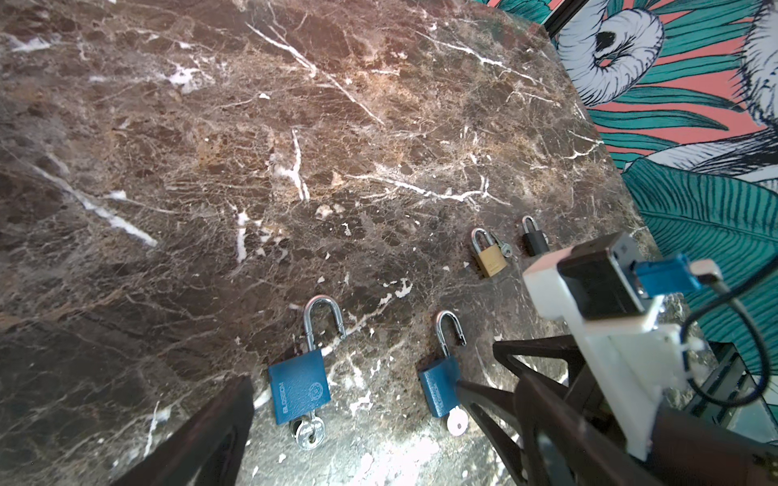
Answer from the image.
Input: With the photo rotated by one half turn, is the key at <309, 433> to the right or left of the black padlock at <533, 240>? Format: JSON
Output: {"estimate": "right"}
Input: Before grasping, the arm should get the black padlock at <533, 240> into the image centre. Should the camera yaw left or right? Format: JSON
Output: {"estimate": "right"}
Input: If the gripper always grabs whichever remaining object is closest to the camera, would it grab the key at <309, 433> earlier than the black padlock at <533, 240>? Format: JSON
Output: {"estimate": "yes"}
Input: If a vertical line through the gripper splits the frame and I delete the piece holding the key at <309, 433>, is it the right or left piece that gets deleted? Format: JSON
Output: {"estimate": "left"}
